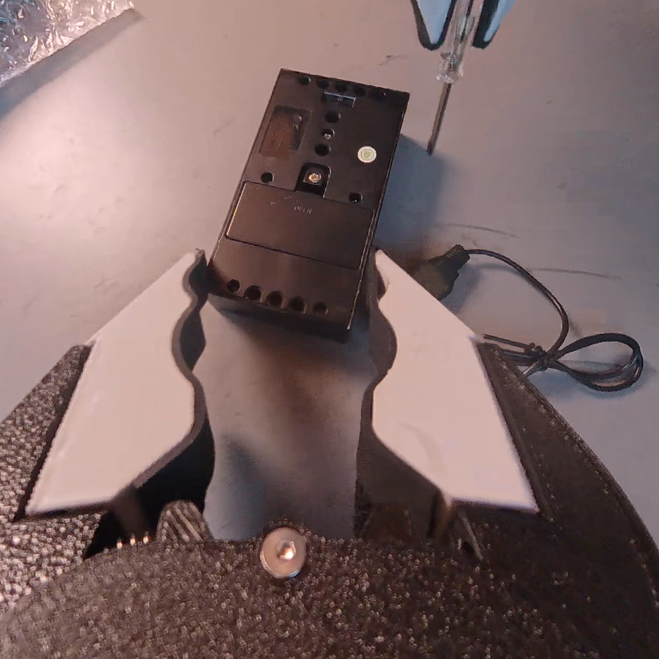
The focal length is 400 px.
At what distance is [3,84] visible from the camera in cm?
18.2

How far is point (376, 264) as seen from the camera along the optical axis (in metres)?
0.13

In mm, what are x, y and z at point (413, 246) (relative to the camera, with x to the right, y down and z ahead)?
(35, -37, 175)

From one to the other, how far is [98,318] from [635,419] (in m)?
0.21

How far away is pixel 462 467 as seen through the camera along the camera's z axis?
2.80 inches

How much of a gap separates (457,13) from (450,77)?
0.055ft

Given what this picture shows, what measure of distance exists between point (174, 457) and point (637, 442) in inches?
6.58

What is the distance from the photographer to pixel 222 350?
0.16m

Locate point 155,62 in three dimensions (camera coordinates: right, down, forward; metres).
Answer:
(-0.090, -0.138, 0.189)

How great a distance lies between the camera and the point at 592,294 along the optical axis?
0.17m

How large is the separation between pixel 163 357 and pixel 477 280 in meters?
0.13

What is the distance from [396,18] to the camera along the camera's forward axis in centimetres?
20.1

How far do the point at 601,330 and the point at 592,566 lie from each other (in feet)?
0.44

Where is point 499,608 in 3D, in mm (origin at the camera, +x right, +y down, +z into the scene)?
(19, 32, 52)

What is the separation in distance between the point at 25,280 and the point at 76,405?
126mm

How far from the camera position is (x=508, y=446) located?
7.6 cm

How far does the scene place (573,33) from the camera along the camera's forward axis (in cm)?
20.3

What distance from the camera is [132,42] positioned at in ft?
0.63
